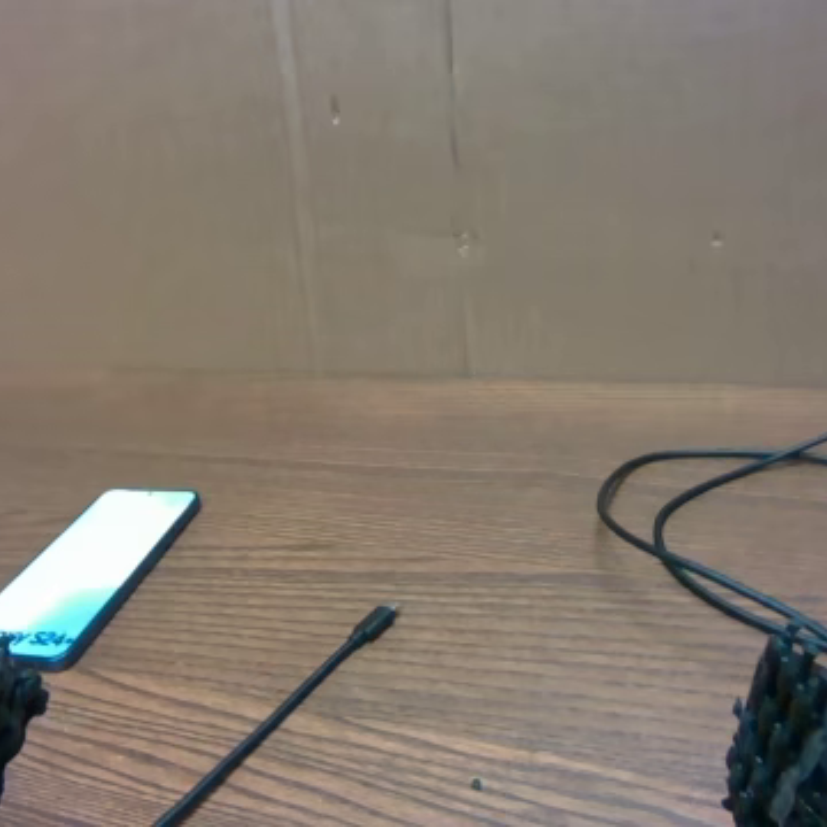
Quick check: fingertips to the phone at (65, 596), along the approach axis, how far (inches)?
10.3

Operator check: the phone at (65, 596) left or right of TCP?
left

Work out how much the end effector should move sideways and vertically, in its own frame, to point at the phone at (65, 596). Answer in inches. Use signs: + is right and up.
(-7.2, -7.7)

